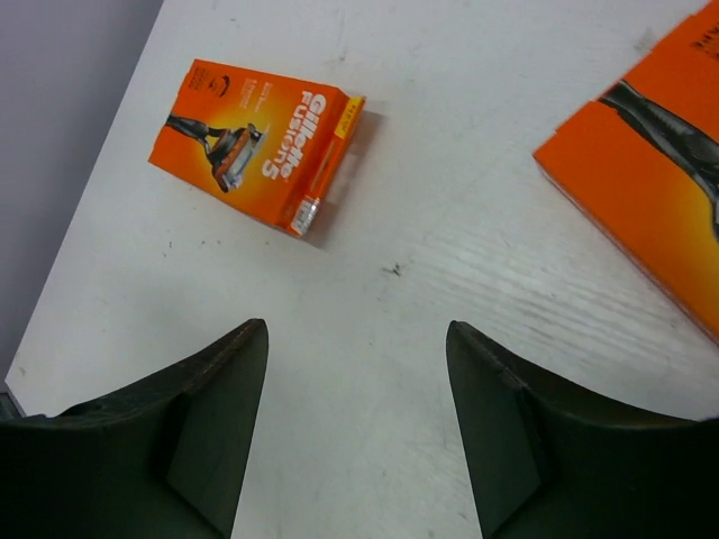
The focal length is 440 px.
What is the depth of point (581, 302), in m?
0.21
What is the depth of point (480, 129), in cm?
25.3
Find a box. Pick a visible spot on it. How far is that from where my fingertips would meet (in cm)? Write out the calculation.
Where the fingertips would meet: at (348, 323), depth ~ 14.9 cm
Box: at (258, 139), depth ~ 31.4 cm
Ahead = object depth - fingertip depth = 31.4 - 14.9 = 16.5 cm
Right of the fingertips ~ -6.7 cm
Down from the fingertips ~ -11.0 cm
Total distance = sqrt(ahead**2 + right**2 + down**2) = sqrt(16.5**2 + (-6.7)**2 + (-11.0)**2) = 20.9 cm
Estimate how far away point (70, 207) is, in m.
0.53
